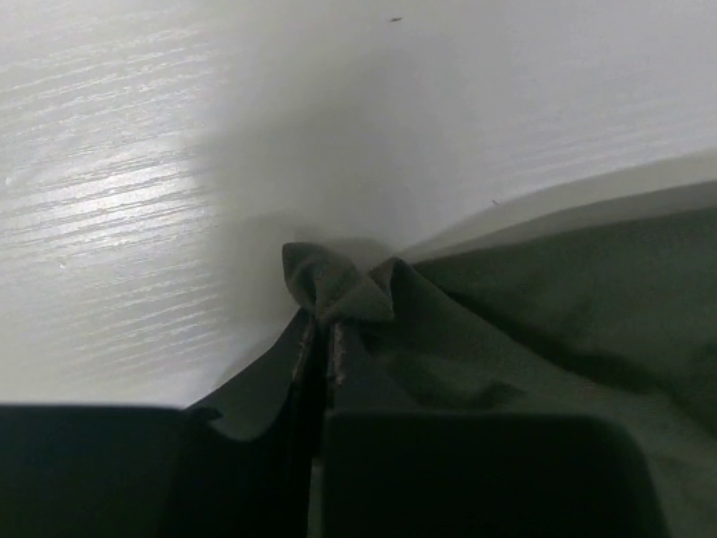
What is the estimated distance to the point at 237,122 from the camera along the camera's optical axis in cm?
13.4

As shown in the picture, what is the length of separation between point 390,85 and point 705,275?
0.110 m

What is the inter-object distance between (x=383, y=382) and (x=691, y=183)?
0.119 metres

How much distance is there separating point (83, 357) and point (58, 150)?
0.057m

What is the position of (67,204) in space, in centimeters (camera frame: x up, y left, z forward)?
(1.6, 7.4, 13.6)

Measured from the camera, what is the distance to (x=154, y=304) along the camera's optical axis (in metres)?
0.146

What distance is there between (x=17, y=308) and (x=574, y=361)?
160mm

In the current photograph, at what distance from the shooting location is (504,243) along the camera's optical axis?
6.11 inches

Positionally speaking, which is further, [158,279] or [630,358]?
[630,358]

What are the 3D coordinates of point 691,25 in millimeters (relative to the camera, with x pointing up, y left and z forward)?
(64, -87, 140)

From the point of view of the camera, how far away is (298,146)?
138mm

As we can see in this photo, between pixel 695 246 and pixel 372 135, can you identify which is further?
pixel 695 246

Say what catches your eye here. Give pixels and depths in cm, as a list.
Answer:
- shorts (339, 282): 14.5 cm

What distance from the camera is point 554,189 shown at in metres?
0.150

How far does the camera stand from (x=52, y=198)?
0.442 ft

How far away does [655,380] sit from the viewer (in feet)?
0.568

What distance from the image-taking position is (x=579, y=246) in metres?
0.156
